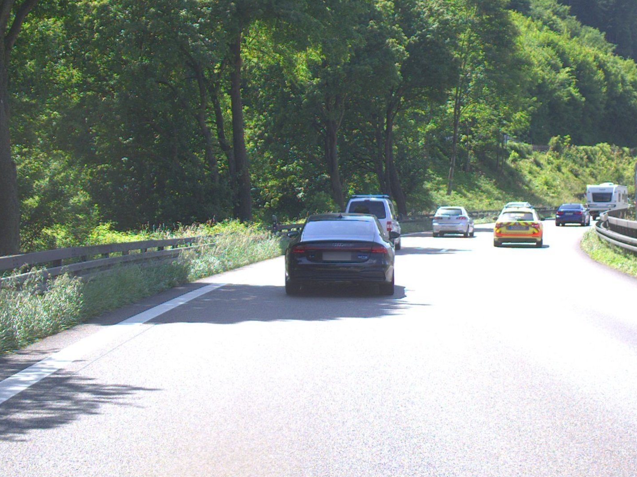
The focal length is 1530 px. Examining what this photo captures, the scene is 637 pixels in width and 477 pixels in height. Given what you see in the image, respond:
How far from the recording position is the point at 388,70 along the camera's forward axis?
3080 inches

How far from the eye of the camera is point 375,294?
1061 inches

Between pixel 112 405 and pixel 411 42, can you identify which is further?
pixel 411 42

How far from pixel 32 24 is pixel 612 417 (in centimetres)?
2094

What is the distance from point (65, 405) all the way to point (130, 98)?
41.7 metres

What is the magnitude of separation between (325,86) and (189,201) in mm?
22848

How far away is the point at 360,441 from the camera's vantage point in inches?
394

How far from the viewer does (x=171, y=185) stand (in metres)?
56.0

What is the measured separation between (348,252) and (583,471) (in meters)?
15.9

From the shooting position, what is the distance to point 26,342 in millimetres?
16082

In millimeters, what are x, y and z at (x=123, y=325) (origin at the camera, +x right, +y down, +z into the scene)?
(-2531, 1126, 19820)

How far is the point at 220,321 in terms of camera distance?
20.7 m

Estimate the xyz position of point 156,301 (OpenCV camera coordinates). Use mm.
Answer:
(-2634, 1024, 24868)

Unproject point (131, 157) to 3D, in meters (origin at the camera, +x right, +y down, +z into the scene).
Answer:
(-6.76, -2.91, 55.06)

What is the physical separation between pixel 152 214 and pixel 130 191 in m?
1.32

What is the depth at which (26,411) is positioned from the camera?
37.3 ft

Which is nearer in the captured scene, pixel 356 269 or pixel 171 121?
pixel 356 269

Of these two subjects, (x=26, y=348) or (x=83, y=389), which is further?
(x=26, y=348)

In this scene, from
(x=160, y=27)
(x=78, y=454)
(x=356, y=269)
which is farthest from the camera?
(x=160, y=27)

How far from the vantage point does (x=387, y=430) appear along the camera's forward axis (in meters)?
10.6

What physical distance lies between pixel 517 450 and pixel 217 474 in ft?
6.70

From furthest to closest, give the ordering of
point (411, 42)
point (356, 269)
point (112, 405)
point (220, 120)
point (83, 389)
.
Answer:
point (411, 42)
point (220, 120)
point (356, 269)
point (83, 389)
point (112, 405)

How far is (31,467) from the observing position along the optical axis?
8961mm
